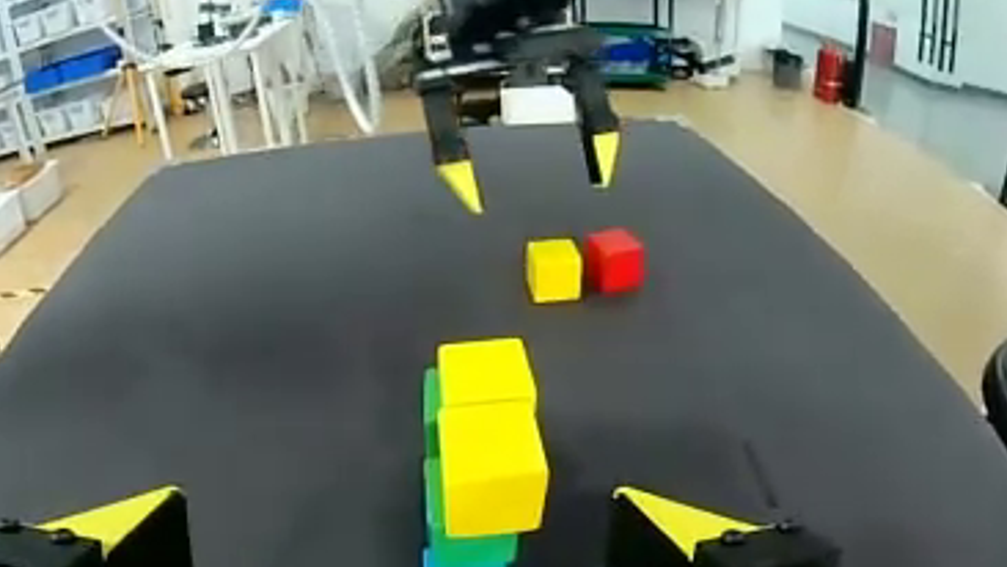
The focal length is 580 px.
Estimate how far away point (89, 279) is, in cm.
45.9
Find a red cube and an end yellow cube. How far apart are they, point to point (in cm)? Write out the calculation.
Red cube: at (612, 251), depth ≈ 36.7 cm
End yellow cube: at (477, 370), depth ≈ 19.3 cm
Offset across the image ≈ 12.0 cm
Depth offset = 36.7 − 19.3 = 17.4 cm
Distance = √(offset across the image² + depth offset²) = √(12.0² + 17.4²) = 21.1 cm
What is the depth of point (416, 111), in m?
3.47
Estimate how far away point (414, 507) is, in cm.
25.0
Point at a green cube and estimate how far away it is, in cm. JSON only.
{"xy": [460, 554], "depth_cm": 18.7}
